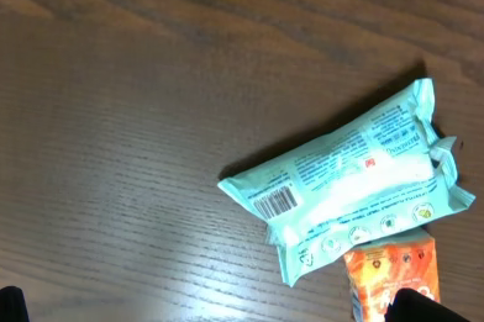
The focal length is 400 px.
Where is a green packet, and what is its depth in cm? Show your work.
Position in the image: (361, 185)
Edges: (269, 233), (453, 138)
Apparent span = sqrt((453 - 269)**2 + (233 - 138)**2) = 207 px
True span ~ 12.1 cm
Depth = focal length * true span / apparent span = 400 * 12.1 / 207 = 23.4 cm
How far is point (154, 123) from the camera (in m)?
0.250
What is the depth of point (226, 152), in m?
0.253
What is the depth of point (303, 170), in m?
0.232
